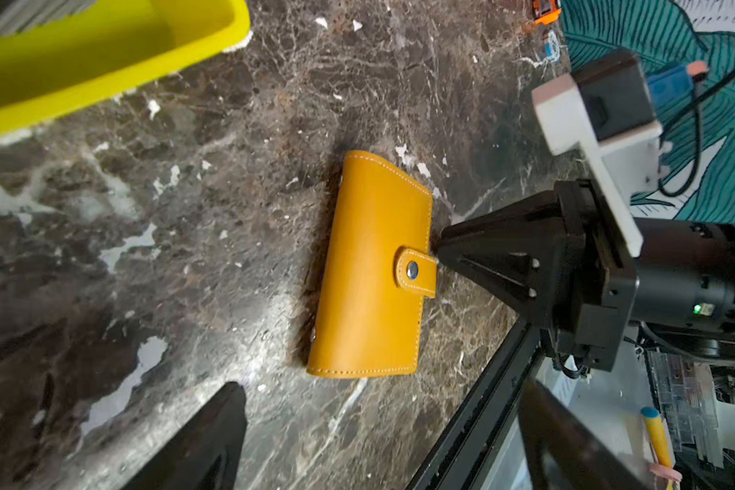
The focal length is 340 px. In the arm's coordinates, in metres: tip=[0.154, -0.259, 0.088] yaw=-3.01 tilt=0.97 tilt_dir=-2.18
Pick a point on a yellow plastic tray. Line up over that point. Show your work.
Yellow plastic tray: at (172, 16)
Going straight down, the gripper lands at: (246, 354)
Offset right in the picture ≈ -0.044 m
Offset up in the picture ≈ 0.123 m
Picture right, in the arm's axes = (cos(yaw), sin(yaw)) = (cos(-3.01), sin(-3.01)) = (-0.991, -0.131)
Picture up, in the arm's axes = (-sin(yaw), cos(yaw)) = (0.131, -0.991)
Move = offset right × picture right + offset up × picture up = -0.044 × (-0.991, -0.131) + 0.123 × (0.131, -0.991) = (0.060, -0.116) m
Goal = tip + move = (0.154, -0.259) + (0.060, -0.116) = (0.214, -0.375) m
Length of the move = √(0.060² + (-0.116)²) = 0.131 m
Lined up before moving (within 0.02 m)? 0.131 ≥ 0.02, so no
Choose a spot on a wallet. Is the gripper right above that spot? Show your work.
Wallet: at (379, 268)
Going straight down, the gripper lands at: (246, 354)
Offset right in the picture ≈ 0.058 m
Offset up in the picture ≈ 0.034 m
Picture right, in the arm's axes = (cos(yaw), sin(yaw)) = (cos(-3.01), sin(-3.01)) = (-0.991, -0.131)
Picture up, in the arm's axes = (-sin(yaw), cos(yaw)) = (0.131, -0.991)
Move = offset right × picture right + offset up × picture up = 0.058 × (-0.991, -0.131) + 0.034 × (0.131, -0.991) = (-0.053, -0.041) m
Goal = tip + move = (0.154, -0.259) + (-0.053, -0.041) = (0.101, -0.300) m
Length of the move = √((-0.053)² + (-0.041)²) = 0.067 m
Lined up (within 0.02 m)? 0.067 ≥ 0.02, so no
